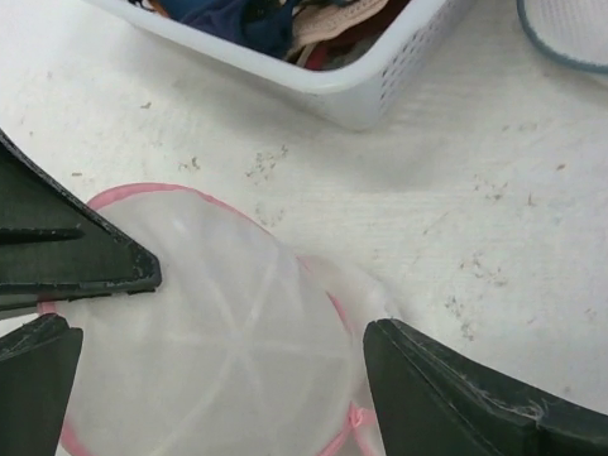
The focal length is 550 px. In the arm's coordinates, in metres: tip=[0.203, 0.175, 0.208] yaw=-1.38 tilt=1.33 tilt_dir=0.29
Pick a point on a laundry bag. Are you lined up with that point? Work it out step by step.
Laundry bag: at (220, 427)
Going straight down, the gripper lands at: (324, 399)
Error right in the image ≈ -0.036 m
Error up in the image ≈ -0.013 m
Image right, in the arm's axes = (cos(yaw), sin(yaw)) = (cos(-1.38), sin(-1.38)) = (0.190, -0.982)
Image up, in the arm's axes = (-sin(yaw), cos(yaw)) = (0.982, 0.190)
Move = error right · image right + error up · image up = -0.036 · (0.190, -0.982) + (-0.013) · (0.982, 0.190) = (-0.020, 0.033) m
Goal = tip + move = (0.203, 0.175) + (-0.020, 0.033) = (0.183, 0.208) m
Distance to move = √((-0.020)² + 0.033²) = 0.039 m
Lined up (within 0.02 m)? 0.039 ≥ 0.02, so no
